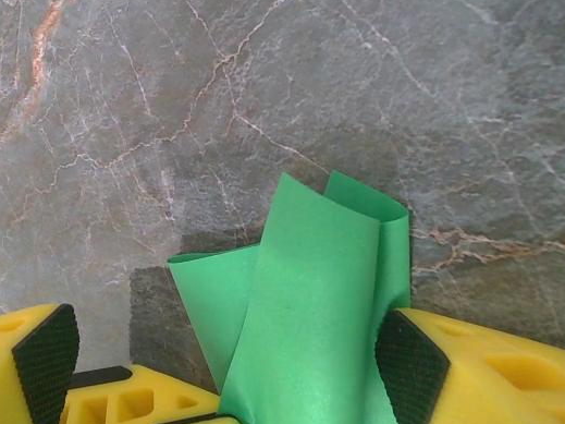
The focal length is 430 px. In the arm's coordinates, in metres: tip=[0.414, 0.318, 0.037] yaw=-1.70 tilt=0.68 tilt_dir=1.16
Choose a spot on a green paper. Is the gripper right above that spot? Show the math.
Green paper: pixel (286, 310)
Going straight down, the gripper lands at: (247, 311)
Error right in the image ≈ 0.011 m
Error up in the image ≈ 0.007 m
Image right, in the arm's axes = (cos(yaw), sin(yaw)) = (cos(-1.70), sin(-1.70)) = (-0.129, -0.992)
Image up, in the arm's axes = (-sin(yaw), cos(yaw)) = (0.992, -0.129)
Move = error right × image right + error up × image up = 0.011 × (-0.129, -0.992) + 0.007 × (0.992, -0.129) = (0.006, -0.012) m
Goal = tip + move = (0.414, 0.318) + (0.006, -0.012) = (0.420, 0.306) m
Distance to move = √(0.006² + (-0.012)²) = 0.013 m
Lined up (within 0.02 m)? 0.013 < 0.02, so yes
